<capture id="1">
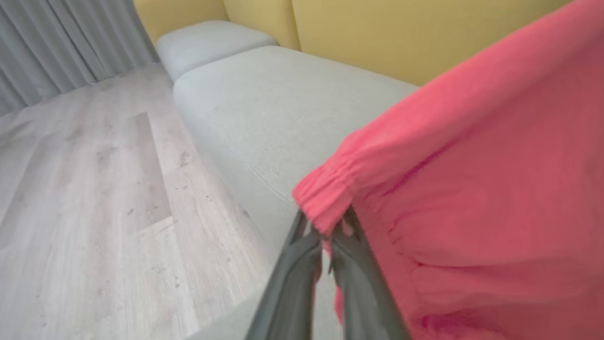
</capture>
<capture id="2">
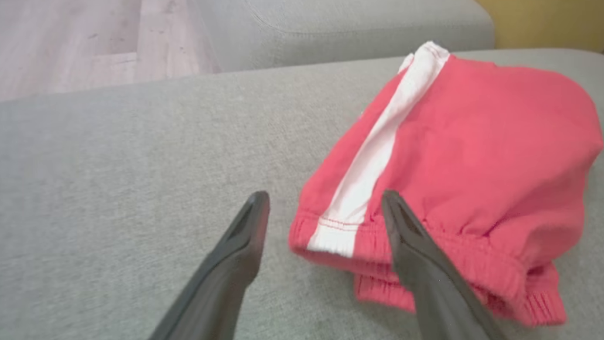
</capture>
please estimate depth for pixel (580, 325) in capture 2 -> 0.5 ft.
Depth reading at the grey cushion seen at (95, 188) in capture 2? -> 0.6 ft.
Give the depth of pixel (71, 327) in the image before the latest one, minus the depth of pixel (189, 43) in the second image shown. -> -0.8 ft.
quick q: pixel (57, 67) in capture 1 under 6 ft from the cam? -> No.
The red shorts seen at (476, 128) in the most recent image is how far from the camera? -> 0.7 ft.
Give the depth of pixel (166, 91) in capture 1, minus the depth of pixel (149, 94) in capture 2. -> 6.6 ft.
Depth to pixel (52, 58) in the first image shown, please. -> 9.0 ft.
